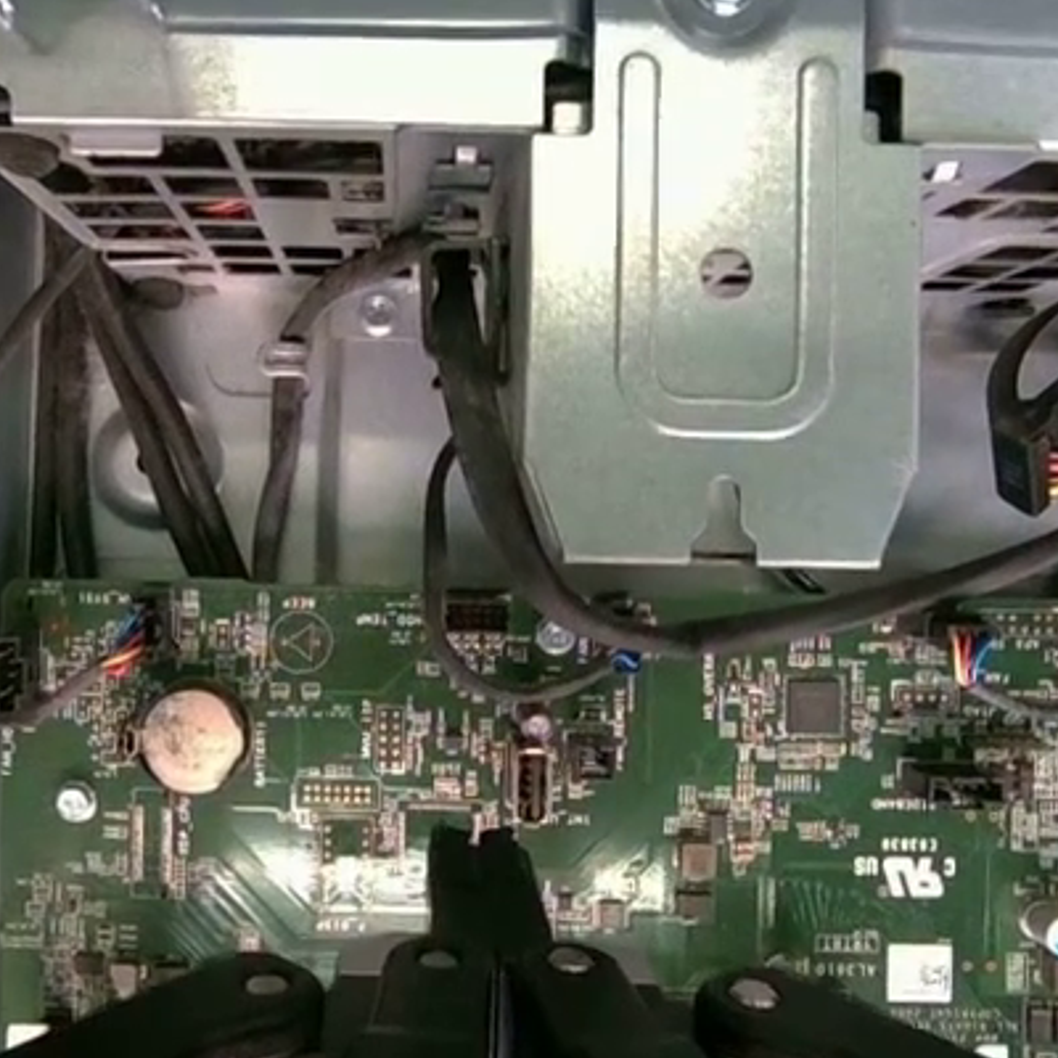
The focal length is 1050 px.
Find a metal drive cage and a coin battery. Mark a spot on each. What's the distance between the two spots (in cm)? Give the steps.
Metal drive cage: pixel (726, 242), depth ≈ 12.9 cm
Coin battery: pixel (197, 739), depth ≈ 20.4 cm
Difference in the image plane ≈ 11.2 cm
Depth difference = 20.4 - 12.9 = 7.5 cm
Total distance = √(difference in the image plane² + depth difference²) = √(11.2² + 7.5²) = 13.5 cm
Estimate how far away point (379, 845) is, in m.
0.210
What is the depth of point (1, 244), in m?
0.206
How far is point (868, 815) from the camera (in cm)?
21.1
